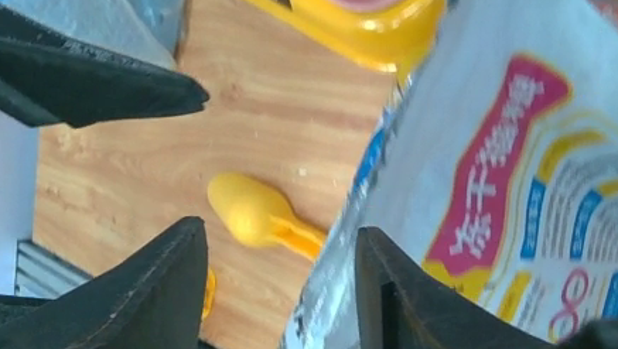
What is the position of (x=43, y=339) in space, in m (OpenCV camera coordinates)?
(-0.034, 0.021, 0.077)

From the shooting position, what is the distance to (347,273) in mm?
210

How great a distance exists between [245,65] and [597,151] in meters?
0.437

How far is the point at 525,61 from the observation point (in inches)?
8.01

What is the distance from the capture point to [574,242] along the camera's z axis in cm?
26.4

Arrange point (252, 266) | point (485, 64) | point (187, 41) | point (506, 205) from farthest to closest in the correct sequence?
point (187, 41)
point (252, 266)
point (506, 205)
point (485, 64)

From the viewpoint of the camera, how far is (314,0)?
502 mm

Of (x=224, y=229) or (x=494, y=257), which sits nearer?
(x=494, y=257)

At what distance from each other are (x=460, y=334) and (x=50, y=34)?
14.5cm

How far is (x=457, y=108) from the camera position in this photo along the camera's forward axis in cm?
20.2

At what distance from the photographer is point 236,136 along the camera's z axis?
0.630 meters

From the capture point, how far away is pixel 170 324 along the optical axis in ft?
0.349

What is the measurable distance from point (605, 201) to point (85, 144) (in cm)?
71.4

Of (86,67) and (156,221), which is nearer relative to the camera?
(86,67)

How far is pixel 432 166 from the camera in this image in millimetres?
209

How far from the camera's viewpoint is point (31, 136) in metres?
0.901

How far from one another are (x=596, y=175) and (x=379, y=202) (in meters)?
0.098

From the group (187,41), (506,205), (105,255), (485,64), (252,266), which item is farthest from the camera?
(105,255)

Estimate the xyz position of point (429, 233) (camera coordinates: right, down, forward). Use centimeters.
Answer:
(4.4, 2.2, 22.3)

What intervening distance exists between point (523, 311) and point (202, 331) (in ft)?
1.573

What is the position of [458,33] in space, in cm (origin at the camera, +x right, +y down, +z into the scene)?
(4.6, -4.4, 18.6)

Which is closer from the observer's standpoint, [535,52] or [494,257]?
[535,52]

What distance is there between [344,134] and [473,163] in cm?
32.8
